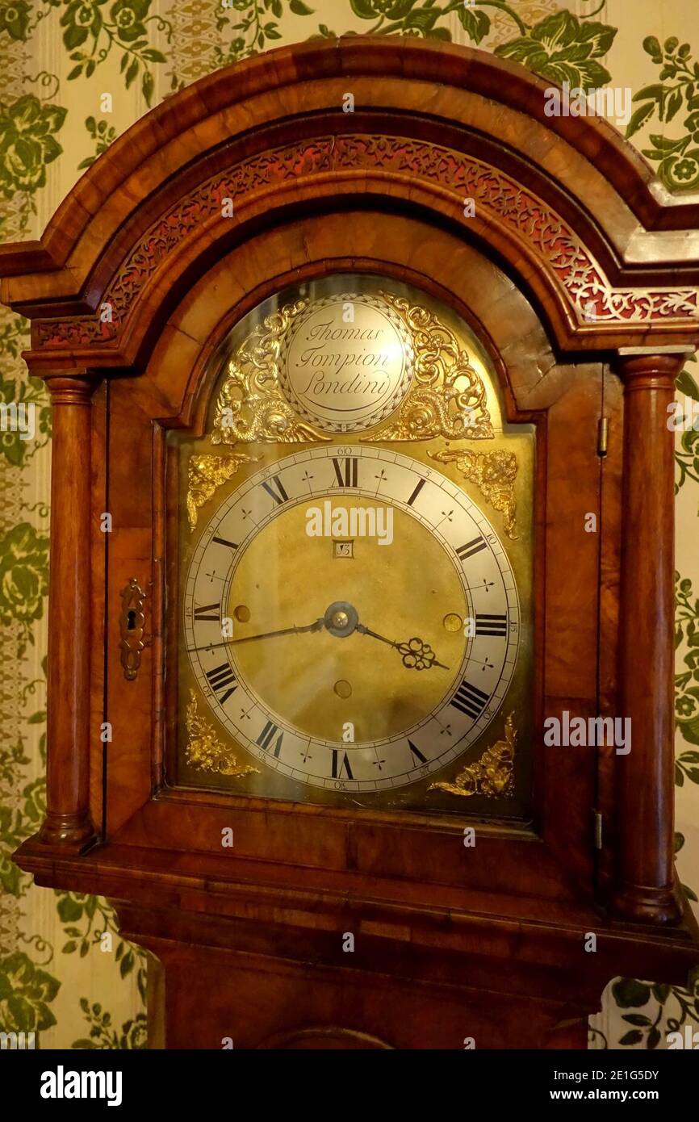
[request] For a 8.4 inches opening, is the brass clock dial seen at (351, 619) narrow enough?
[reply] no
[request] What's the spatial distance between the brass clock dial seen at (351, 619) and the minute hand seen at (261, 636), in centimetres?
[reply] about 8.4 centimetres
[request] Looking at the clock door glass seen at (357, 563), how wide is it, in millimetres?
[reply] about 300 millimetres
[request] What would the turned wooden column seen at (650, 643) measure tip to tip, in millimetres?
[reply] about 427 millimetres
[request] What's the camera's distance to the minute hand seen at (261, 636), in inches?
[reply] about 28.7 inches
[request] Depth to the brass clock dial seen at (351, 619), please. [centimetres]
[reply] about 70.6 centimetres
